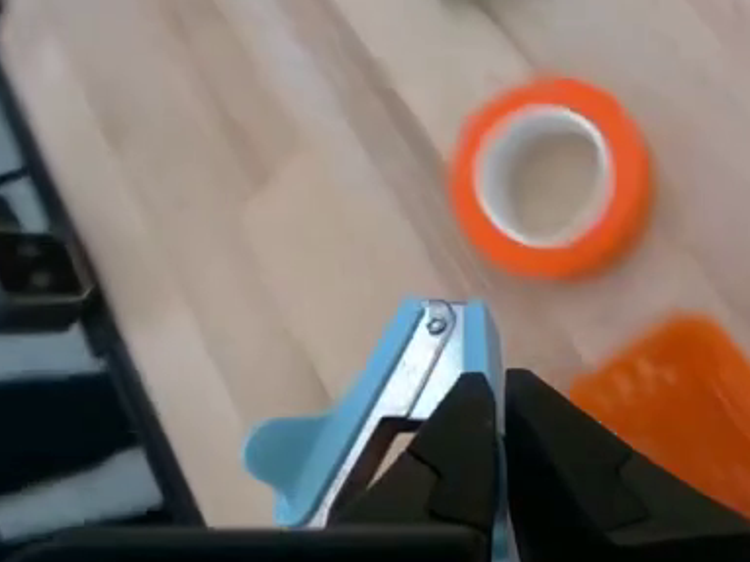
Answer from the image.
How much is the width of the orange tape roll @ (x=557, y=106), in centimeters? 6.2 cm
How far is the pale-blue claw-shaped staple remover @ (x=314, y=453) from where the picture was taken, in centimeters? 13.1 cm
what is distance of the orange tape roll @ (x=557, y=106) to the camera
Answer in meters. 0.197 m
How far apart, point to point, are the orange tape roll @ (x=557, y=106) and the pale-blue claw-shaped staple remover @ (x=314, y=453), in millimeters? 129 mm
